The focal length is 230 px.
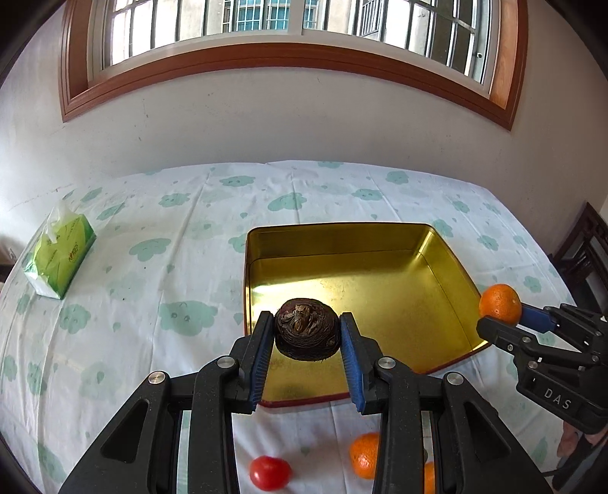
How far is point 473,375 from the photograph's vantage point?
0.181 metres

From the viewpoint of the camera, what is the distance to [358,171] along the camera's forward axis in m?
0.474

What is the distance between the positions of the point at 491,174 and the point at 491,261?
605mm

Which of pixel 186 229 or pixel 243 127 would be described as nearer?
pixel 186 229

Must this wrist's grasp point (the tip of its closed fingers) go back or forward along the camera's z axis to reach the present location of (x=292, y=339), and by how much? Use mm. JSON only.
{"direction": "back", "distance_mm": 22}

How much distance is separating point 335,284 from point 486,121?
789 millimetres

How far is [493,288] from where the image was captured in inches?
5.54

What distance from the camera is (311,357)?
4.34 inches

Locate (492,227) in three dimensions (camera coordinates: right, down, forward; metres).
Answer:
(0.416, -0.067, 0.397)

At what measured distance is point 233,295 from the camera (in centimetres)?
24.1

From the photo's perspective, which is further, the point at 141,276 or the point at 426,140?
the point at 426,140

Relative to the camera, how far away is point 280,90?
1.525ft

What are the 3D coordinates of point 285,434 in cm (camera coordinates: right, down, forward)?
(-1.6, 14.2, 14.7)

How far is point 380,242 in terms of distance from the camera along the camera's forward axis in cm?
28.2

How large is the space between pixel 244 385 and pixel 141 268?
26.8 cm

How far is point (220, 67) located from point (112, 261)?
0.490 meters

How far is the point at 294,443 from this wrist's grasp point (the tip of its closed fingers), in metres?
0.114

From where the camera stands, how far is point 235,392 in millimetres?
63

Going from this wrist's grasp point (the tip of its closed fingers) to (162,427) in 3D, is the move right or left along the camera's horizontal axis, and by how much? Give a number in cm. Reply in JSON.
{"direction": "left", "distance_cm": 4.0}

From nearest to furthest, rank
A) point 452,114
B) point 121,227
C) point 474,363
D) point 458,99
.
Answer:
1. point 474,363
2. point 121,227
3. point 458,99
4. point 452,114

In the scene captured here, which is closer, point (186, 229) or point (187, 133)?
point (186, 229)

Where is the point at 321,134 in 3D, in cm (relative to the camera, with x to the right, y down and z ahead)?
(4.1, -32.3, 55.7)

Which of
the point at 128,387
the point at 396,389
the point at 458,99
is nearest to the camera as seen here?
the point at 396,389

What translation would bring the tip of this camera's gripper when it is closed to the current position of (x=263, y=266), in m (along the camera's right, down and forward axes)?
(-0.049, -0.024, 0.140)

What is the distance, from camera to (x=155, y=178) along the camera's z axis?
1.361ft

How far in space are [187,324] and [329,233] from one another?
7.14 inches

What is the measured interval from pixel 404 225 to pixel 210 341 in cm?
25.5
